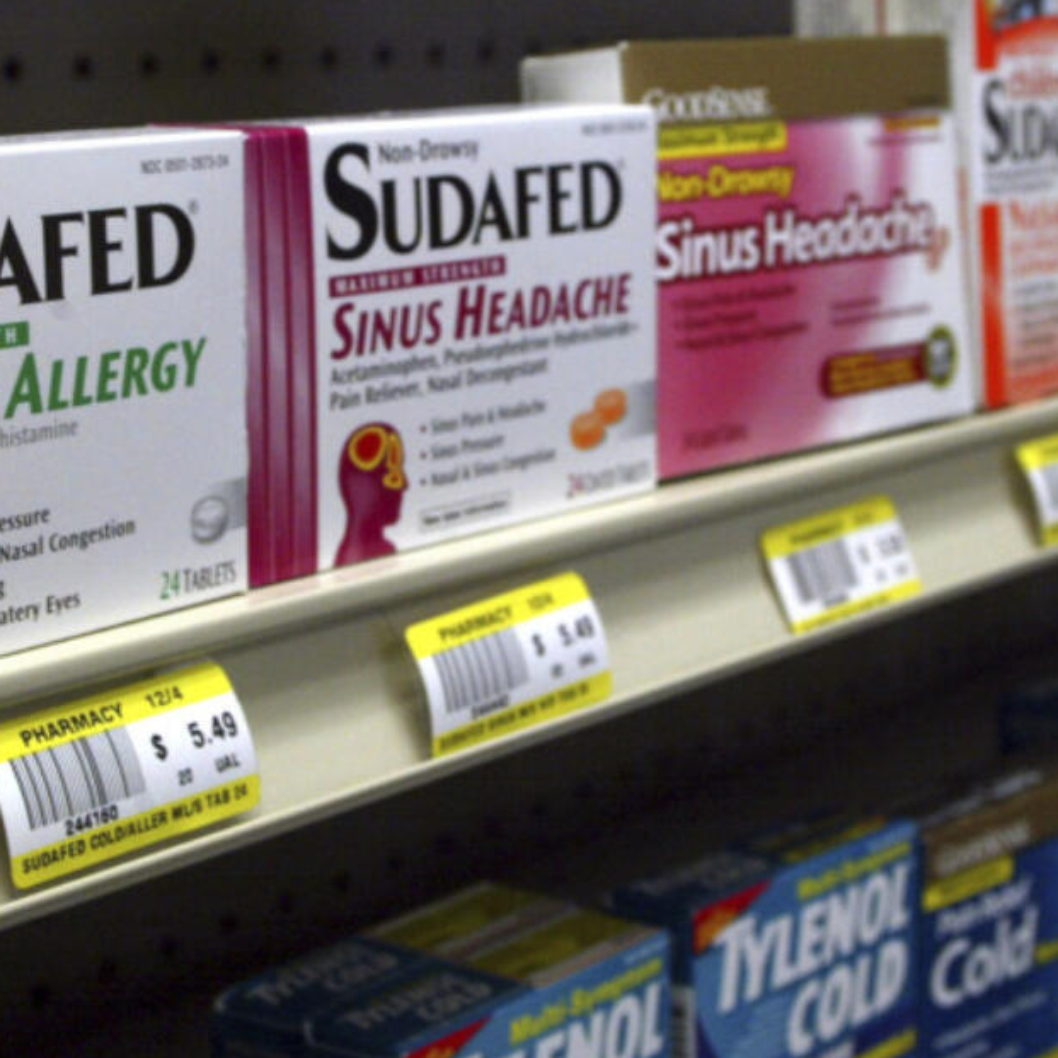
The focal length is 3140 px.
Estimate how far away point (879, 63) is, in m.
0.790
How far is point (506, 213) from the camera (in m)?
0.675
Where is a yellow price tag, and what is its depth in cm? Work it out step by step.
Pixel: (120, 770)
Edge pixels: (0, 813), (247, 728)
Apparent span = √((247 - 0)² + (813 - 728)²) = 261 px
Physical span ≈ 4.9 cm
Depth = focal length × physical span / apparent span = 3140 × 4.9 / 261 = 59.0 cm
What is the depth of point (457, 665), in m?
0.656
